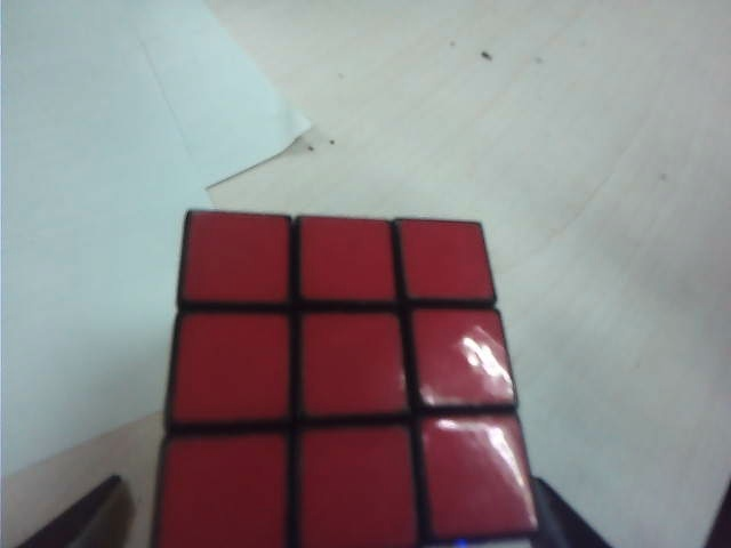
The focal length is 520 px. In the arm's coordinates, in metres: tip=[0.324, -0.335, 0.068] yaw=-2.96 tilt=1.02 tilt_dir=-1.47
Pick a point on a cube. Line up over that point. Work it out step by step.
Cube: at (344, 378)
Going straight down, the gripper lands at: (324, 482)
Gap right in the picture ≈ 0.001 m
Gap up in the picture ≈ 0.013 m
Picture right, in the arm's axes = (cos(yaw), sin(yaw)) = (cos(-2.96), sin(-2.96)) = (-0.984, -0.181)
Picture up, in the arm's axes = (-sin(yaw), cos(yaw)) = (0.181, -0.984)
Move = gap right × picture right + gap up × picture up = 0.001 × (-0.984, -0.181) + 0.013 × (0.181, -0.984) = (0.001, -0.013) m
Target = tip + move = (0.324, -0.335) + (0.001, -0.013) = (0.325, -0.348) m
Distance to move = √(0.001² + (-0.013)²) = 0.013 m
Already lined up (within 0.02 m)? 0.013 < 0.02, so yes
